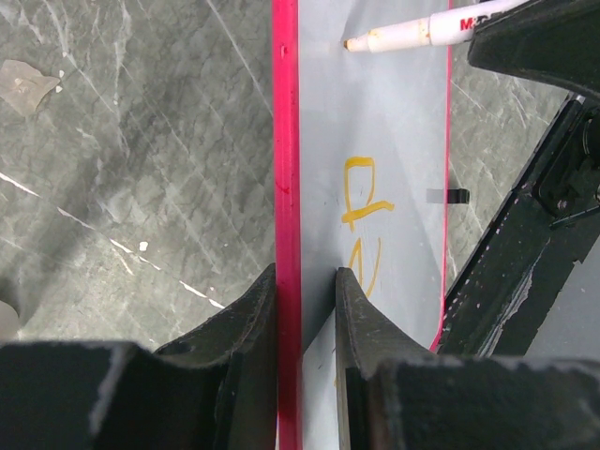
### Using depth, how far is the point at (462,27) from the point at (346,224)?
2.9 inches

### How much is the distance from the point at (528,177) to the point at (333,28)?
13.8 inches

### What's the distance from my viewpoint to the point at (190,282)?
12.7 inches

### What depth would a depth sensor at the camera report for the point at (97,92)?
11.6 inches

